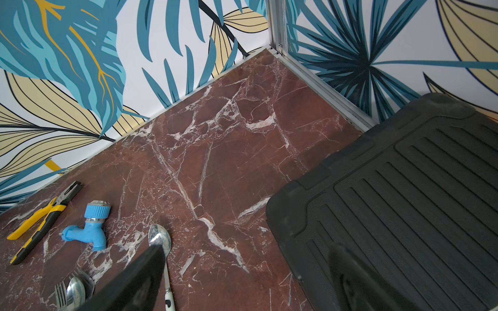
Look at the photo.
can u tell if the blue plastic tap at [90, 234] is left or right of gripper

left

Work out how far the blue plastic tap at [90, 234] is from the camera's viewpoint.

32.4 cm

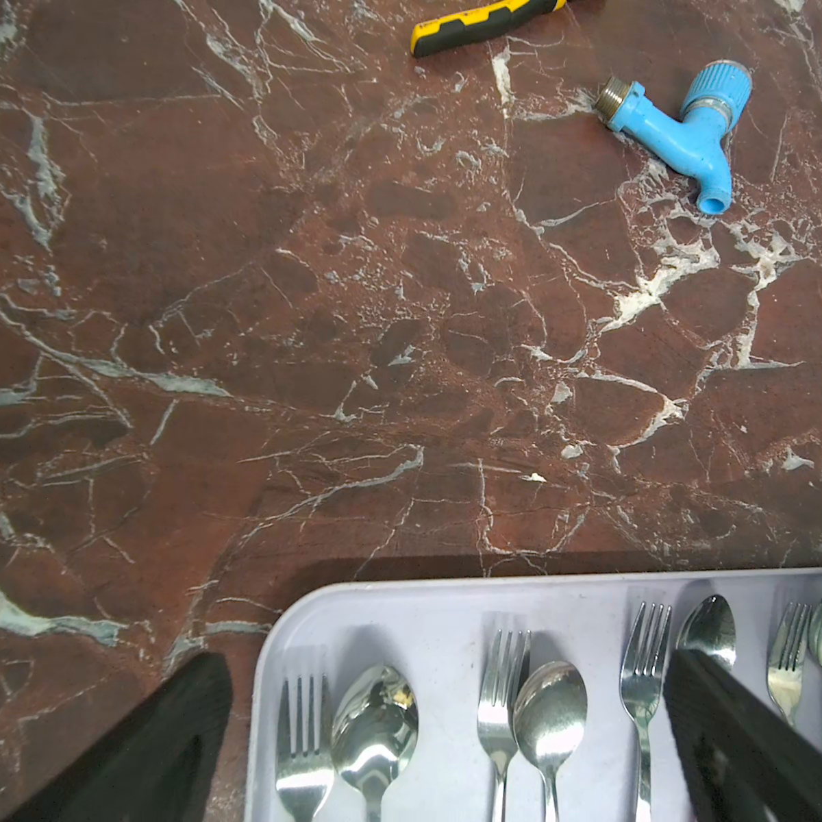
can u tell if the tap at [683, 141] is left or right of gripper

right

Work out how far the tap at [683, 141] is from the camera's viewpoint.

30.1 cm

